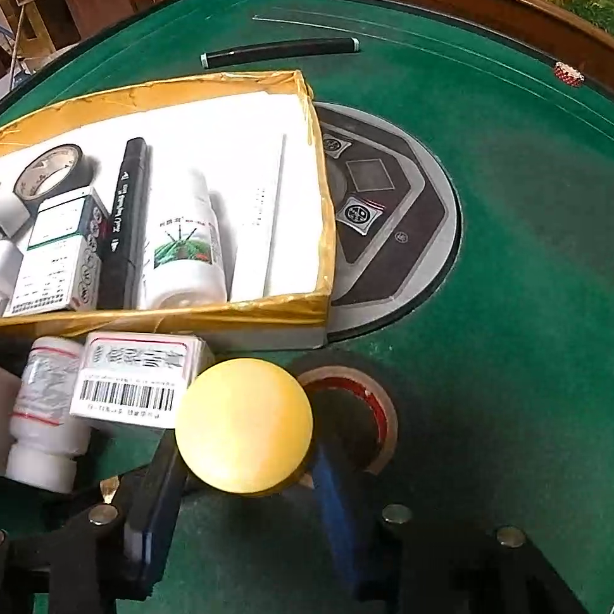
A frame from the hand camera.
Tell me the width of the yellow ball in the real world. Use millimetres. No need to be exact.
Edge to edge, the yellow ball spans 38mm.
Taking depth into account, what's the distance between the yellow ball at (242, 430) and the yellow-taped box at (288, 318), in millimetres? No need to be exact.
The vector from the yellow ball at (242, 430) to the yellow-taped box at (288, 318) has a length of 47mm.
